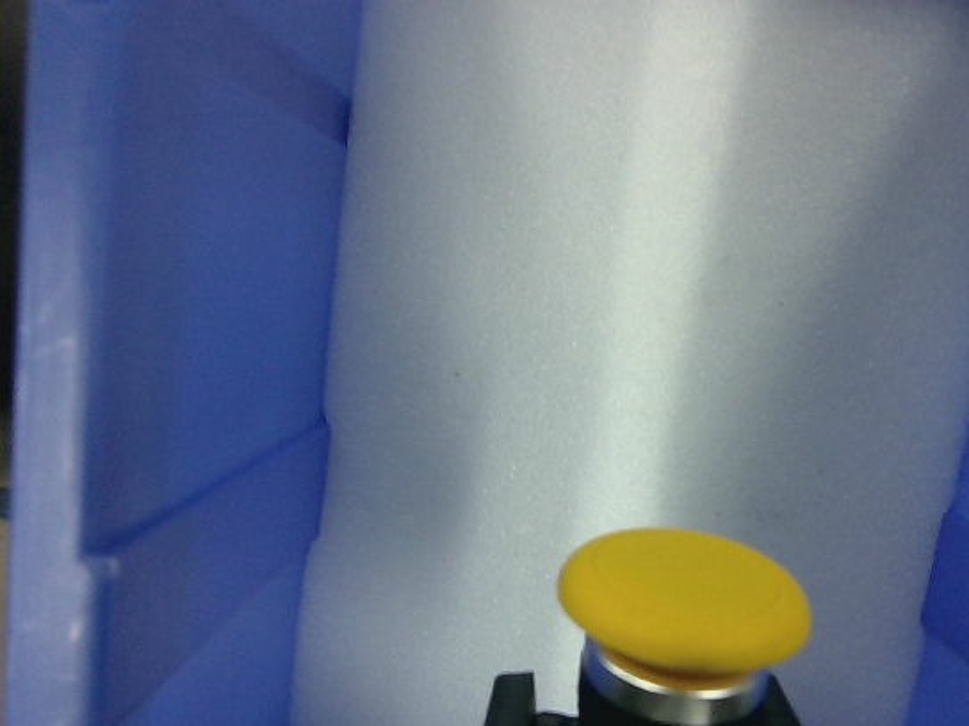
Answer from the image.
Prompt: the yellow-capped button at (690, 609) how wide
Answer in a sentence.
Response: The true width of the yellow-capped button at (690, 609) is 4.2cm.

